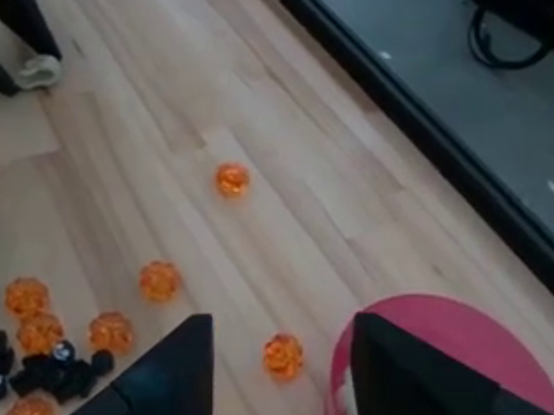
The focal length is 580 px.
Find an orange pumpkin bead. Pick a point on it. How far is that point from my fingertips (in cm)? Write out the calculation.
Where the fingertips would meet: pixel (282, 337), depth: about 10.9 cm
Orange pumpkin bead: pixel (284, 350), depth: about 31.7 cm
Forward = object depth - fingertip depth = 31.7 - 10.9 = 20.8 cm
Right of the fingertips: about 2.1 cm
Down from the fingertips: about 4.2 cm
Straight-line distance = sqrt(forward^2 + right^2 + down^2) = sqrt(20.8^2 + 2.1^2 + 4.2^2) = 21.3 cm
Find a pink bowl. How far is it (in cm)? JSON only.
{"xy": [438, 318], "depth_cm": 30.6}
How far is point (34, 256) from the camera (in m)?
0.334
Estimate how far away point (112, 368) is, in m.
0.299
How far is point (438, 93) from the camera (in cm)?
189.8
